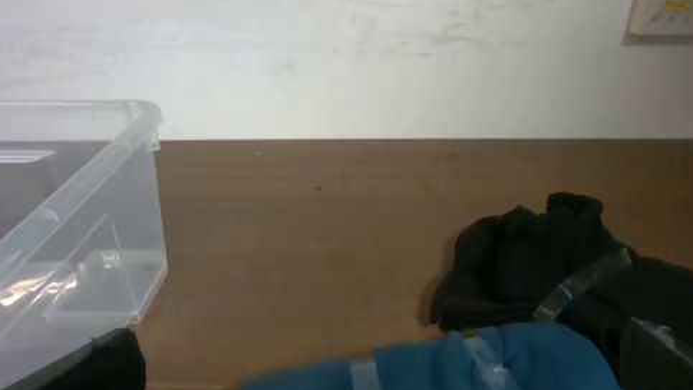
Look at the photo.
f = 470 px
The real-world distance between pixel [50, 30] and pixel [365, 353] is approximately 0.55 meters.
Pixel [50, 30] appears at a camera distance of 0.57 meters.
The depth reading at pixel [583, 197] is 0.35 meters.
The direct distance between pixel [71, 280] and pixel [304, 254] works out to 0.20 meters.
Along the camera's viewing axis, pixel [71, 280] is 0.25 meters out.
